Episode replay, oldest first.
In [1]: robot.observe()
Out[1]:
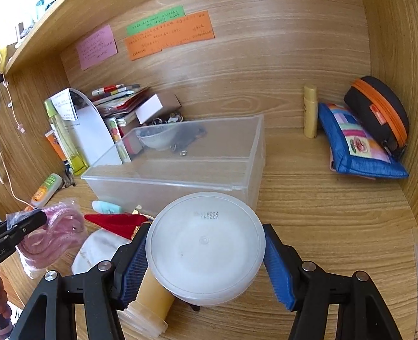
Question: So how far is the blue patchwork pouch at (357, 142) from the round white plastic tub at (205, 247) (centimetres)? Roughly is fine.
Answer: 25 cm

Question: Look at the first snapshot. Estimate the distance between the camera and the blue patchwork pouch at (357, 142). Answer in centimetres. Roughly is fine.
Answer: 21 cm

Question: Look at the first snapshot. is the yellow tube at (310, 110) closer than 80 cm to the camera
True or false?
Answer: true

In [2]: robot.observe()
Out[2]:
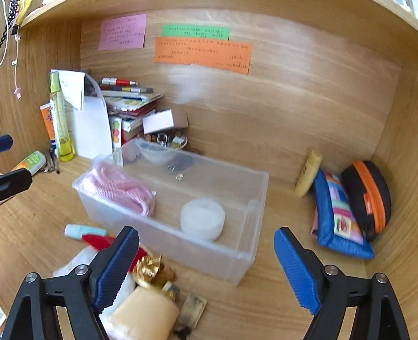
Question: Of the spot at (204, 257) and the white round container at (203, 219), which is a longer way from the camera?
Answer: the white round container at (203, 219)

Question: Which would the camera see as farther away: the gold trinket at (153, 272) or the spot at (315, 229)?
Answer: the spot at (315, 229)

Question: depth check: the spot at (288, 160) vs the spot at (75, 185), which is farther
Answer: the spot at (288, 160)

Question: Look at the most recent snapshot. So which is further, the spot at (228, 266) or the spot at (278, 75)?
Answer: the spot at (278, 75)

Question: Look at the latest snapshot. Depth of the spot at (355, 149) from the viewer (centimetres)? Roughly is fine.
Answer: 34 cm

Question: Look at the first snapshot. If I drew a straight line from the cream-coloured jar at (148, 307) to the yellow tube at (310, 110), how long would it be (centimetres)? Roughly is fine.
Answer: 37 cm

